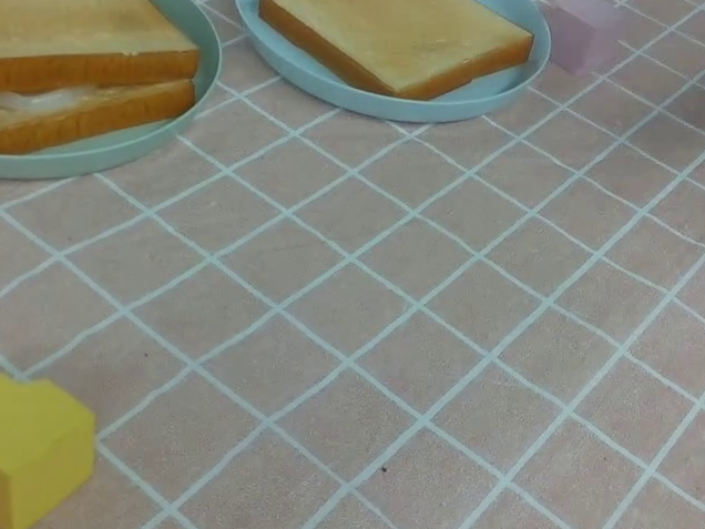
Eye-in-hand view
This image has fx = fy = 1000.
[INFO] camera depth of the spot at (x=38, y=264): 463 mm
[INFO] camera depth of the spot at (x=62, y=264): 467 mm
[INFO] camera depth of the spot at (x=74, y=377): 418 mm
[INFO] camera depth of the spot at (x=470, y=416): 452 mm
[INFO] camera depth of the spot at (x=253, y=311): 473 mm
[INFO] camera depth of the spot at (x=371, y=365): 463 mm
